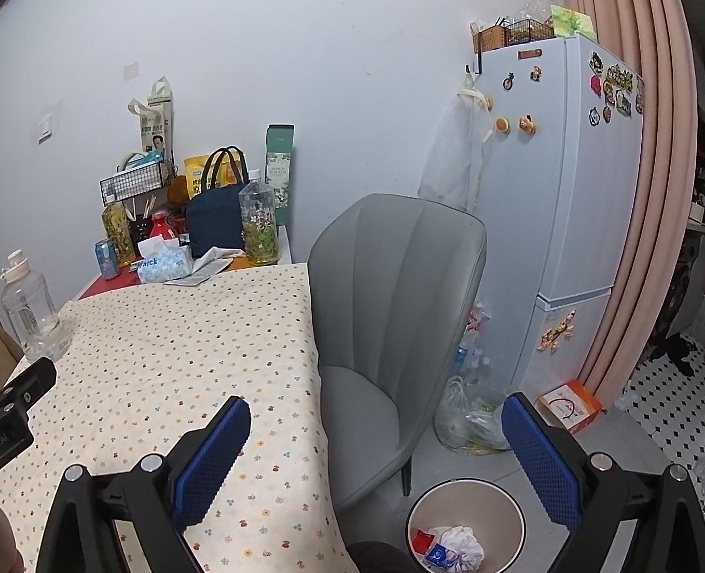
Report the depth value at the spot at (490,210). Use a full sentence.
The camera's distance to the spot at (490,210) comes out to 109.9 centimeters.
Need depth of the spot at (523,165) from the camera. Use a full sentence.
Relative to the camera, the spot at (523,165) sits at a depth of 88.4 centimeters.
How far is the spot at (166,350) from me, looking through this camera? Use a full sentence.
By my estimate, the spot at (166,350) is 46.4 centimeters from the camera.
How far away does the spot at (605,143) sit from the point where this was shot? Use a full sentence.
The estimated depth of the spot at (605,143) from the camera is 66.8 centimeters.
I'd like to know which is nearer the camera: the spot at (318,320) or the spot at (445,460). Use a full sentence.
Between the spot at (318,320) and the spot at (445,460), the lens is nearest to the spot at (318,320).
